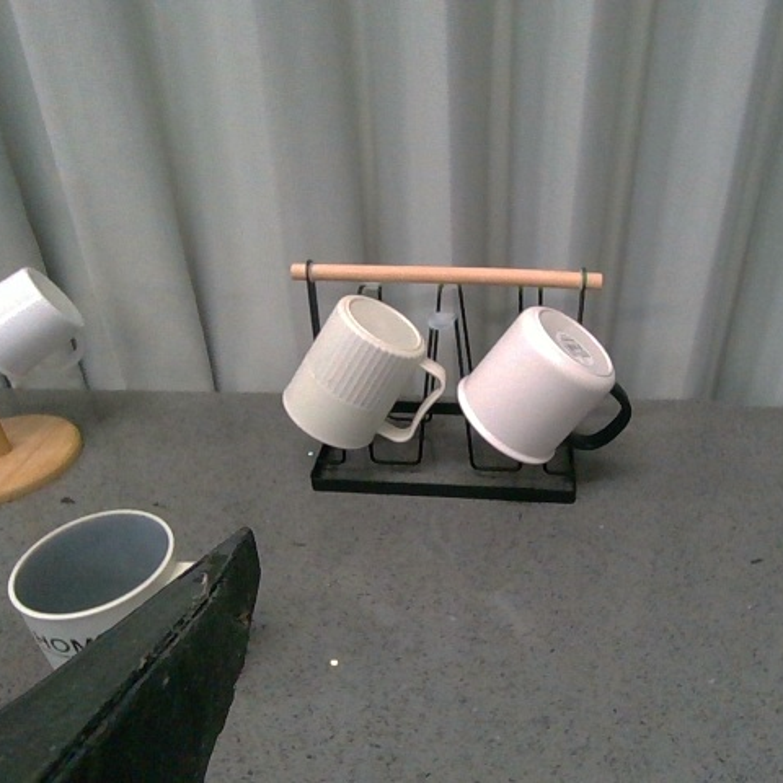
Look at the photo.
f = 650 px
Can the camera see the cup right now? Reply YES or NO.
YES
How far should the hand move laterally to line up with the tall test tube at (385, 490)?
There isn't a tall test tube in this view.
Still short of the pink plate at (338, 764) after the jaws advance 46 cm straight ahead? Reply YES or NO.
I can't see the pink plate here.
